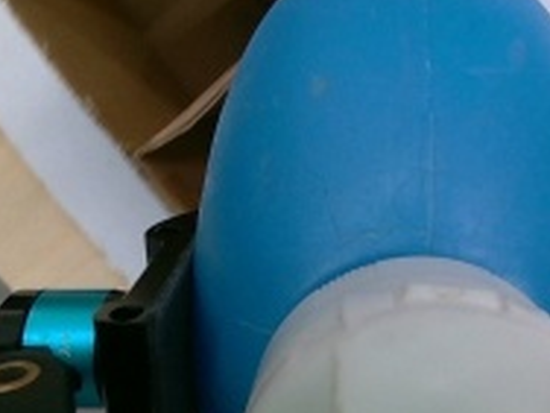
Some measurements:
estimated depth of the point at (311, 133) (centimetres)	8
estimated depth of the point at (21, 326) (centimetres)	8
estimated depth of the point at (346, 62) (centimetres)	8
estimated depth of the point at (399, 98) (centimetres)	8
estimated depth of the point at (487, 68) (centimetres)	8
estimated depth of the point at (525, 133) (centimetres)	8
